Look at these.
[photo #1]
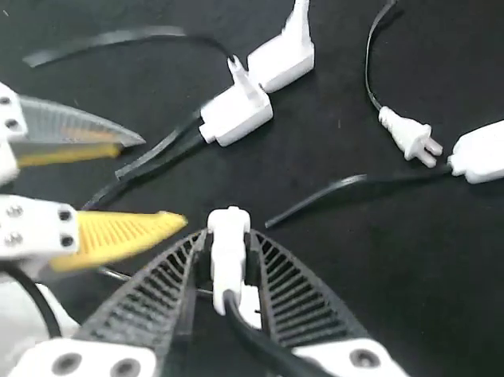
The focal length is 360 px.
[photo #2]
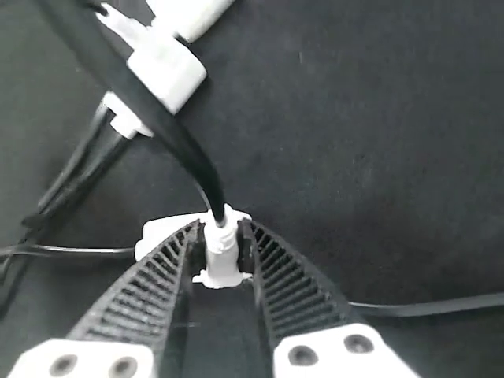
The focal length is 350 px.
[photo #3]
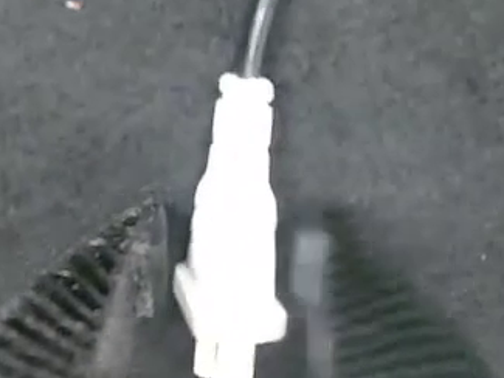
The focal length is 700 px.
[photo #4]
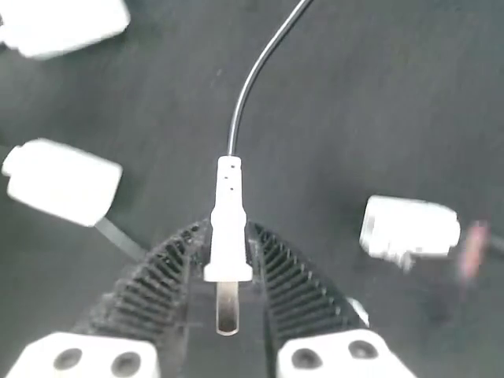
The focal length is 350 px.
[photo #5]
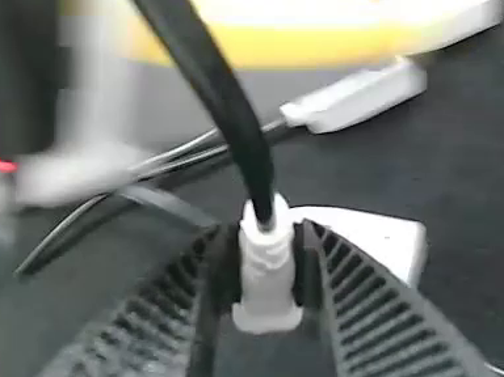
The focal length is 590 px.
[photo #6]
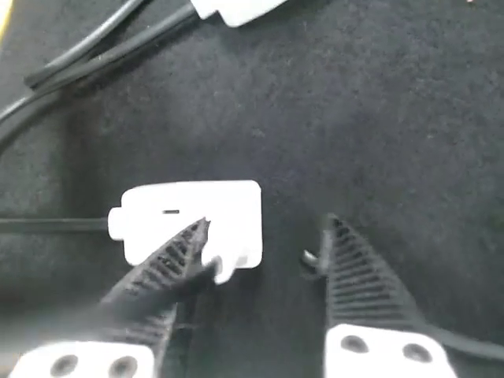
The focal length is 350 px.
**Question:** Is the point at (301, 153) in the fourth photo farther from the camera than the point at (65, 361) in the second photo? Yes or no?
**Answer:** Yes.

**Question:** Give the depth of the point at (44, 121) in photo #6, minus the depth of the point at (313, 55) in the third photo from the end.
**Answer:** -3.6 centimeters.

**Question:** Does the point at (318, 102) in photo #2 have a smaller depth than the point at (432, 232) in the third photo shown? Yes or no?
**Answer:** No.

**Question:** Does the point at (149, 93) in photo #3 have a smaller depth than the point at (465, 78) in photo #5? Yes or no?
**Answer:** Yes.

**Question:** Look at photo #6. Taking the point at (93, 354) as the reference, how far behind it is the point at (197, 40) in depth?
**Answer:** 7.4 centimeters.

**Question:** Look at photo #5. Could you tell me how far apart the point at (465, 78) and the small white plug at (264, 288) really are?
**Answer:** 16.2 centimeters.

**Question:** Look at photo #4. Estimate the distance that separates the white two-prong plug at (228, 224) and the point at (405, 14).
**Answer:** 14.8 centimeters.

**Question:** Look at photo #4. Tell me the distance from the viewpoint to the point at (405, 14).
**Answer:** 18.5 centimeters.

